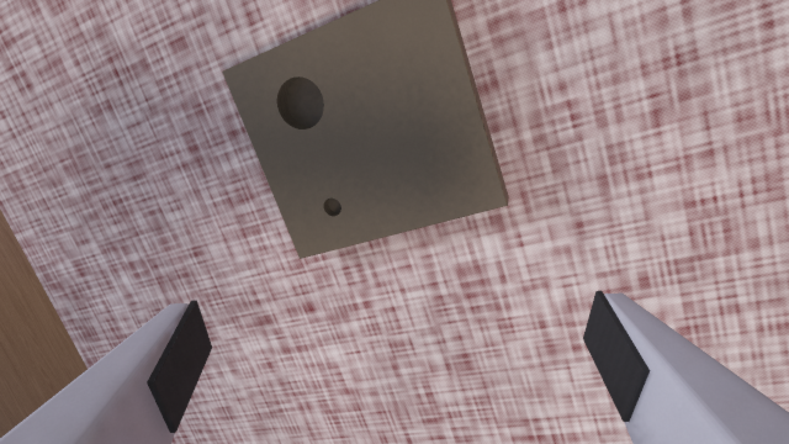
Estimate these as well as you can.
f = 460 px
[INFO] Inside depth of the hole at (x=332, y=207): 0.007 m
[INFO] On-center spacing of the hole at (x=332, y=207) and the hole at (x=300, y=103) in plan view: 0.058 m
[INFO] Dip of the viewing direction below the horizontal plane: 66 deg
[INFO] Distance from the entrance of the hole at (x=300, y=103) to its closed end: 0.011 m
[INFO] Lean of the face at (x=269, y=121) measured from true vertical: 90 deg
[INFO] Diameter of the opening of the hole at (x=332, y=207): 0.011 m
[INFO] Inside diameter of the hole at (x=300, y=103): 0.027 m
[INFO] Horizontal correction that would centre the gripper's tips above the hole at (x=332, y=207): 0.077 m
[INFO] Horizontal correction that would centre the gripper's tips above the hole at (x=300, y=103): 0.097 m
